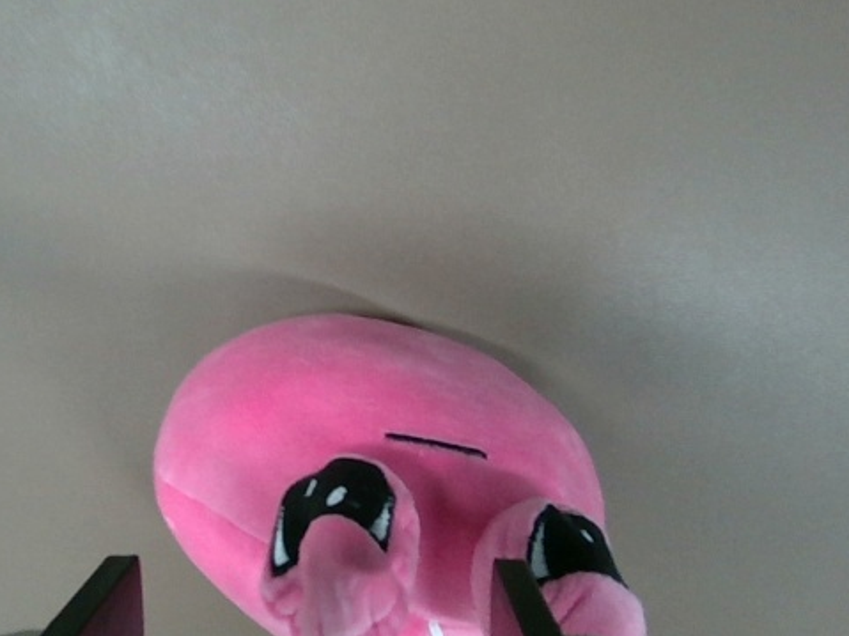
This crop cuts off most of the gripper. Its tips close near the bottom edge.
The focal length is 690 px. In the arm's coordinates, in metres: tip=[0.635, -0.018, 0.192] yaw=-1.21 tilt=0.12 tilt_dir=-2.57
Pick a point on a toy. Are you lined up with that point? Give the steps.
Toy: at (355, 463)
Spot straight below the gripper: (316, 581)
Error right in the picture ≈ 0.010 m
Error up in the picture ≈ 0.019 m
Picture right, in the arm's axes = (cos(yaw), sin(yaw)) = (cos(-1.21), sin(-1.21)) = (0.353, -0.936)
Picture up, in the arm's axes = (-sin(yaw), cos(yaw)) = (0.936, 0.353)
Move = error right * picture right + error up * picture up = 0.010 * (0.353, -0.936) + 0.019 * (0.936, 0.353) = (0.021, -0.003) m
Goal = tip + move = (0.635, -0.018) + (0.021, -0.003) = (0.656, -0.021) m
Length of the move = sqrt(0.021^2 + (-0.003)^2) = 0.021 m
Lined up (within 0.02 m)? 0.021 >= 0.02, so no
